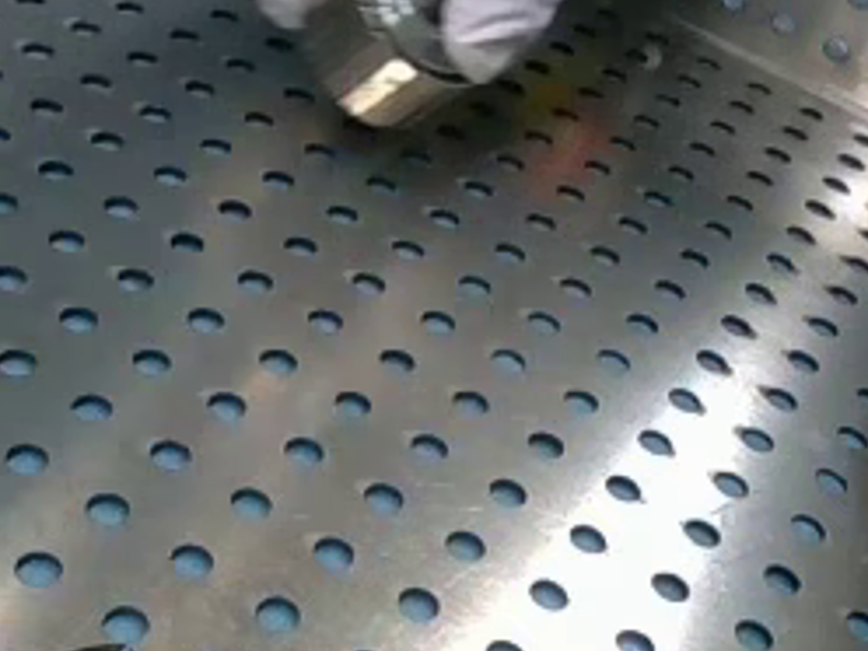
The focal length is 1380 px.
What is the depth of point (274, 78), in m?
0.294
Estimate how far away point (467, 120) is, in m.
0.302
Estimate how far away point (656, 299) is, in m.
0.275
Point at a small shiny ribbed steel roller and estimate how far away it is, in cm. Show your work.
Position in the image: (372, 40)
Edges: (301, 34), (437, 20)
Span in the image = sqrt((437 - 301)^2 + (34 - 20)^2) = 137 px
Actual span: about 2.9 cm
Distance = focal length * actual span / span in the image = 1380 * 2.9 / 137 = 29.2 cm
